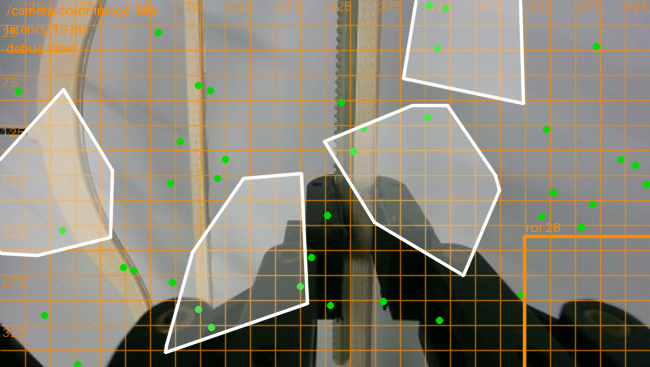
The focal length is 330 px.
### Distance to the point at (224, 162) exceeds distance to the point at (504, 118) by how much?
Around 3.6 cm

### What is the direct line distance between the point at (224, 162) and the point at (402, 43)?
Around 9.7 cm

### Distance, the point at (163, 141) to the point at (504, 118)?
Around 15.9 cm

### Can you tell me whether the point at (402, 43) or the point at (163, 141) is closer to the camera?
The point at (402, 43)

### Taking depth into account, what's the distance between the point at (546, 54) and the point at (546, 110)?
Around 2.1 cm

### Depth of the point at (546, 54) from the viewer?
Around 12.1 cm

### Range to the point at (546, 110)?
Around 12.2 cm

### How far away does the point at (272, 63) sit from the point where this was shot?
Around 15.2 cm

